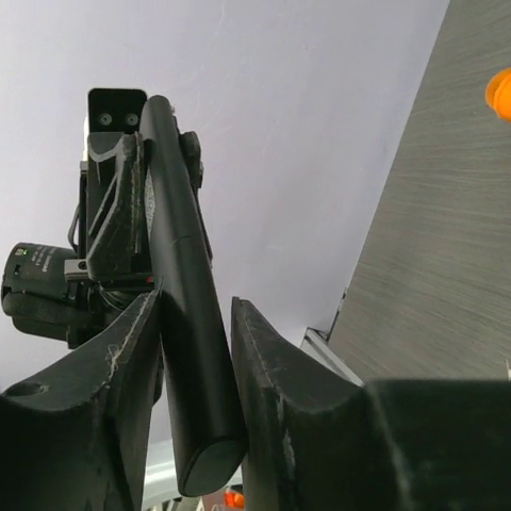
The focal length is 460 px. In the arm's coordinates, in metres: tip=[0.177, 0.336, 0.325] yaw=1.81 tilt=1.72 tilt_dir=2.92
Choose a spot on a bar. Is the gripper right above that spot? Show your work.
Bar: at (182, 265)
Going straight down, the gripper lands: right of the image
Error right in the image ≈ 0.015 m, ignoring height (the point only appears left of the landing spot because of the viewpoint)
Error up in the image ≈ -0.004 m
Image right, in the arm's axes = (cos(yaw), sin(yaw)) = (cos(1.81), sin(1.81)) = (-0.237, 0.972)
Image up, in the arm's axes = (-sin(yaw), cos(yaw)) = (-0.972, -0.237)
Move = error right × image right + error up × image up = 0.015 × (-0.237, 0.972) + (-0.004) × (-0.972, -0.237) = (0.000, 0.016) m
Target = tip + move = (0.177, 0.336) + (0.000, 0.016) = (0.177, 0.352) m
Distance to move = √(0.000² + 0.016²) = 0.016 m
Lined up (within 0.02 m)? 0.016 < 0.02, so yes
